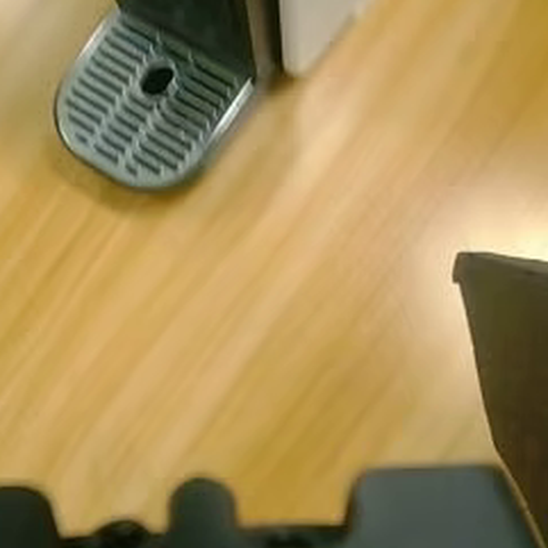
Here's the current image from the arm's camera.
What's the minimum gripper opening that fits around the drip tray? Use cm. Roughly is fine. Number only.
8
